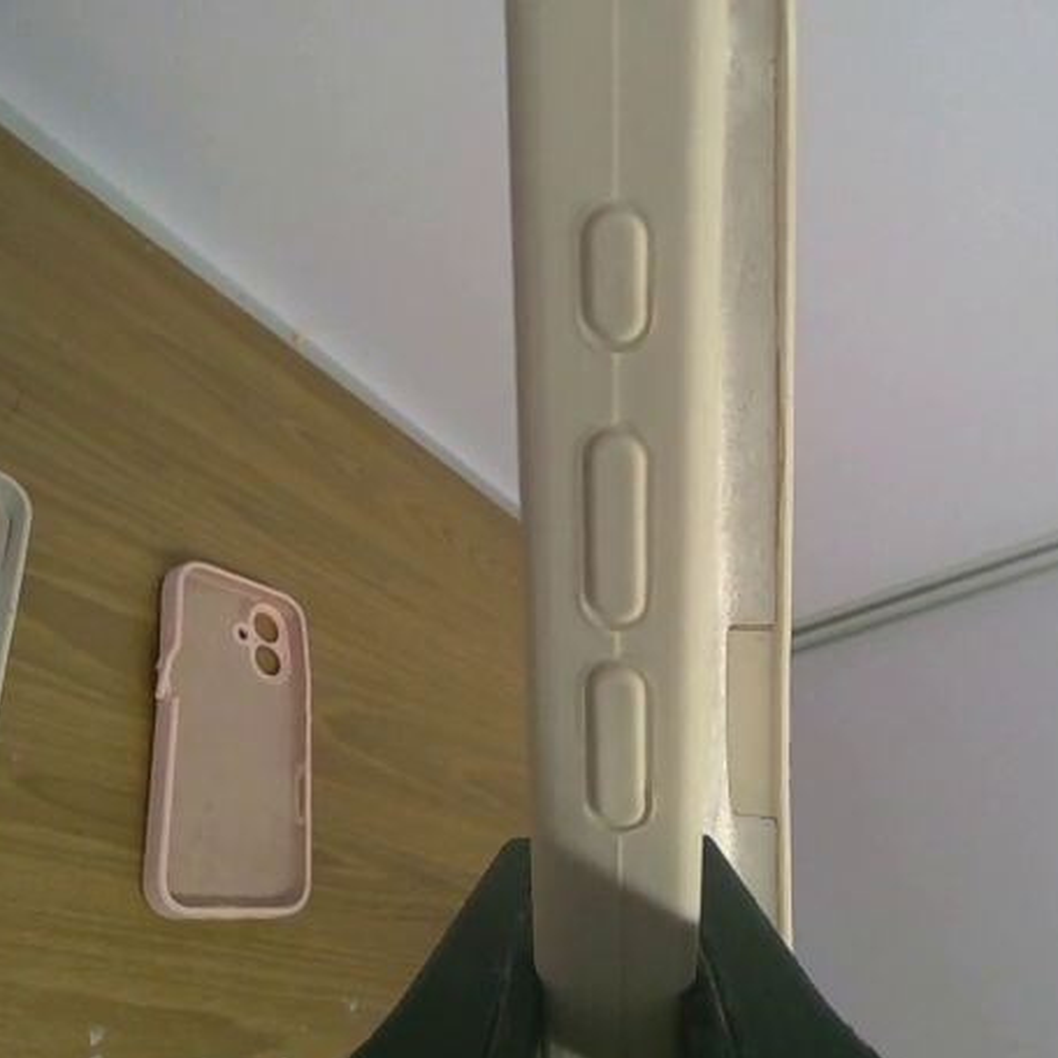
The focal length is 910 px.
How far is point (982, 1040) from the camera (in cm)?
79.0
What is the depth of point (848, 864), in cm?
90.1
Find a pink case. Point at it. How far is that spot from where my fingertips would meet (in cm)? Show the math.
Where the fingertips would meet: pixel (614, 893), depth: about 9.5 cm
Pink case: pixel (230, 755), depth: about 39.4 cm
Forward = object depth - fingertip depth = 39.4 - 9.5 = 29.9 cm
Right of the fingertips: about -16.4 cm
Down from the fingertips: about 4.8 cm
Straight-line distance = sqrt(forward^2 + right^2 + down^2) = sqrt(29.9^2 + (-16.4)^2 + 4.8^2) = 34.4 cm
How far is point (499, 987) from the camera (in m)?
0.063
